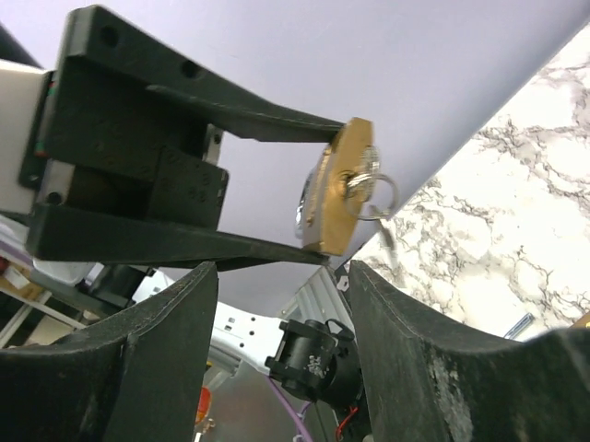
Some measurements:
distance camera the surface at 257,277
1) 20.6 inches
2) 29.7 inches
2
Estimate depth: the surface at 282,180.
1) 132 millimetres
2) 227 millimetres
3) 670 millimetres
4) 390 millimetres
3
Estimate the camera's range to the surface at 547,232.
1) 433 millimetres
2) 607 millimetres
1
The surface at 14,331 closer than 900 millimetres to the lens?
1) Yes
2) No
2
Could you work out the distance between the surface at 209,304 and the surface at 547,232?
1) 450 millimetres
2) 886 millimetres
1
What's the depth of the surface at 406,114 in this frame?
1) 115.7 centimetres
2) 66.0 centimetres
2
